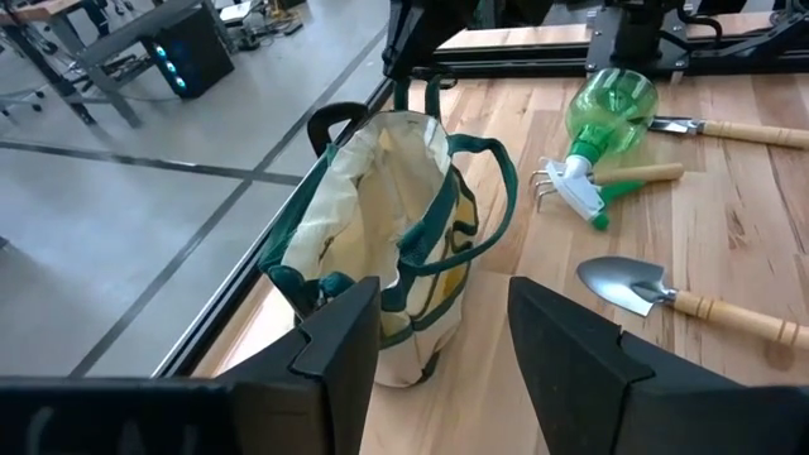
Held up as a printed transparency and seen from its printed side, which side of the wooden handle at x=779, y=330 would the trowel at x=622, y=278 be on, right or left?
left

Looking from the camera, where would a wedge on the trowel stop it from drifting sideways into the wooden handle, left or right?
right

